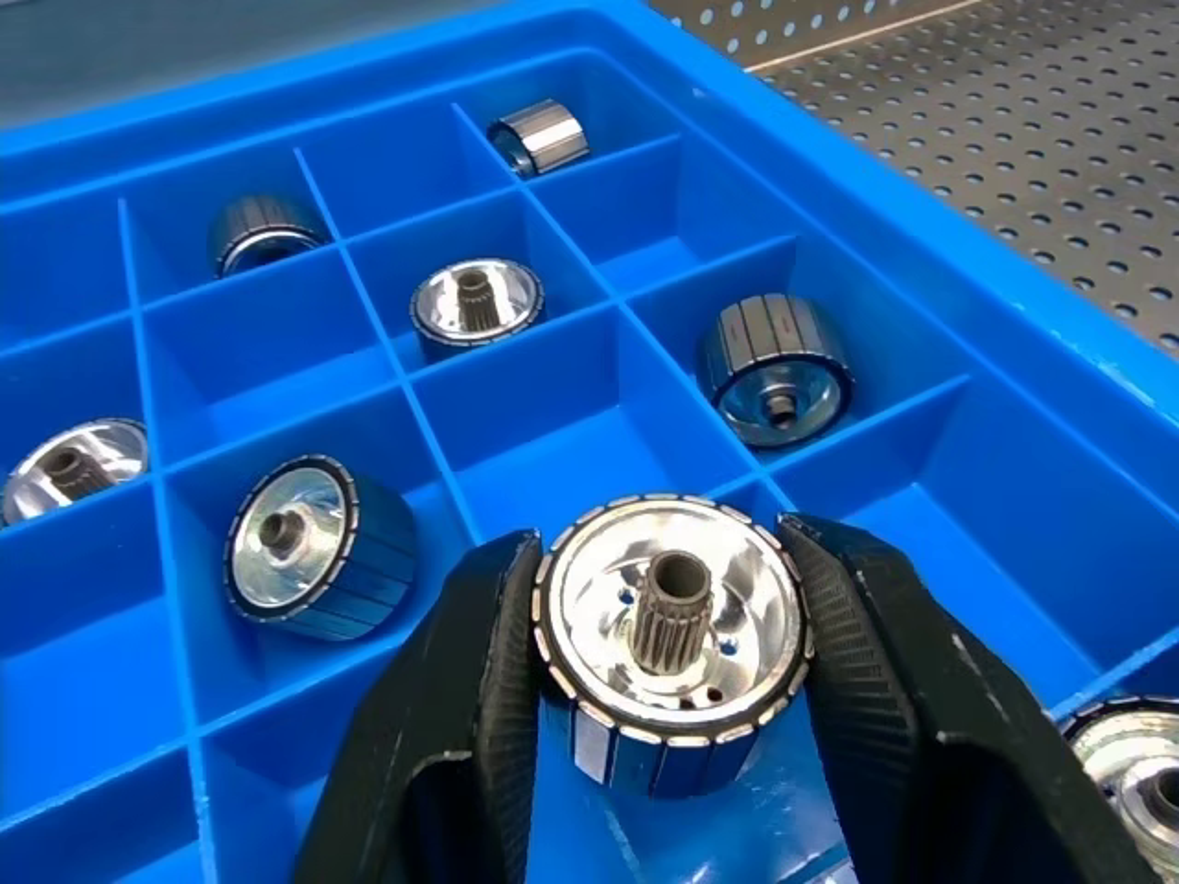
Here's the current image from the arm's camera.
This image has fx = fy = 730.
Question: Quick check: width of the metal roller? Answer in centimetres. Reply in plain English.
Answer: Something like 3.3 centimeters.

Question: Give the depth of the metal roller relative to the camera. Answer in centimetres. Reply in plain English.
Answer: It's roughly 8.9 centimeters from the lens.

